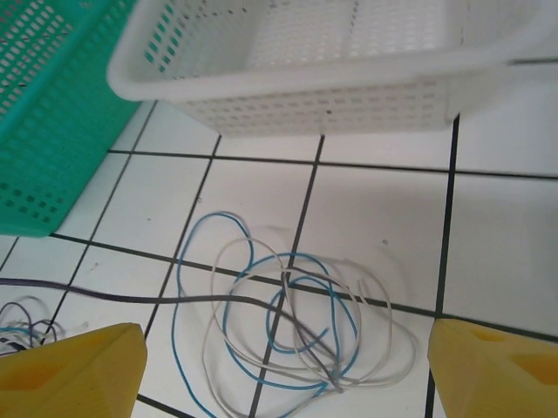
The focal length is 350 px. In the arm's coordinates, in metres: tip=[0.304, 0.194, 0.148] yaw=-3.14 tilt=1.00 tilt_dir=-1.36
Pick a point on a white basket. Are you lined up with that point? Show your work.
White basket: at (288, 84)
Going straight down, the gripper lands at: (355, 371)
Offset right in the image: about -0.005 m
Offset up in the image: about 0.129 m
Image right, in the arm's axes = (cos(yaw), sin(yaw)) = (cos(-3.14), sin(-3.14)) = (-1.000, -0.002)
Image up, in the arm's axes = (-sin(yaw), cos(yaw)) = (0.002, -1.000)
Move = offset right * image right + offset up * image up = -0.005 * (-1.000, -0.002) + 0.129 * (0.002, -1.000) = (0.005, -0.129) m
Goal = tip + move = (0.304, 0.194) + (0.005, -0.129) = (0.309, 0.065) m
Length of the move = sqrt(0.005^2 + (-0.129)^2) = 0.129 m
Lined up (within 0.02 m)? 0.129 >= 0.02, so no
